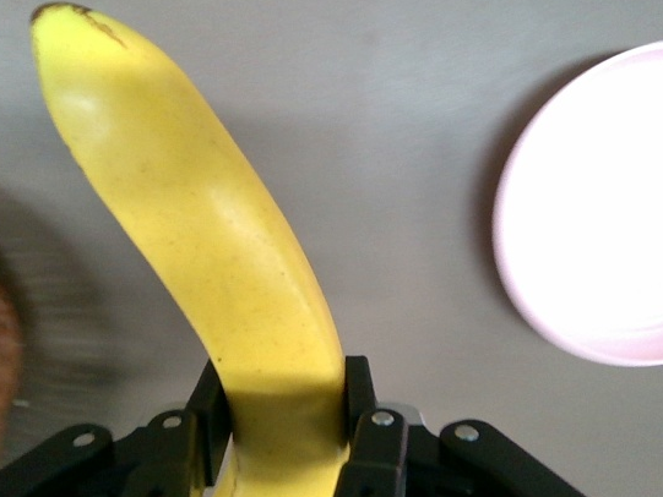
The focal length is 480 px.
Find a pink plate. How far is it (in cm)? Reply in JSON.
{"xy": [602, 206], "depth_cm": 28.9}
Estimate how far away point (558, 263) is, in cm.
29.5
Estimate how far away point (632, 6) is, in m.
0.277
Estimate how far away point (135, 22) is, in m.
0.280
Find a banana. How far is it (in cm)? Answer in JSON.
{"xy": [150, 145], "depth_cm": 10.6}
